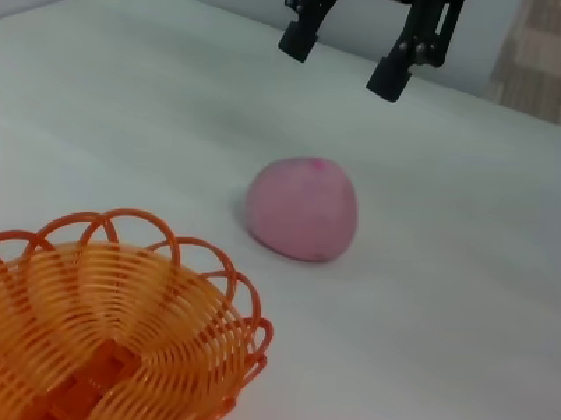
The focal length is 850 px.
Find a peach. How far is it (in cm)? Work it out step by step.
Pixel: (300, 208)
Edges: (242, 209), (357, 209)
Span in pixels = 357 - 242 = 115 px
Actual span: about 6.5 cm
Depth = focal length * actual span / span in pixels = 850 * 6.5 / 115 = 48.0 cm
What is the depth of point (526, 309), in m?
0.486
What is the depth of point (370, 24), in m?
0.865
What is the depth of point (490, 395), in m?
0.406
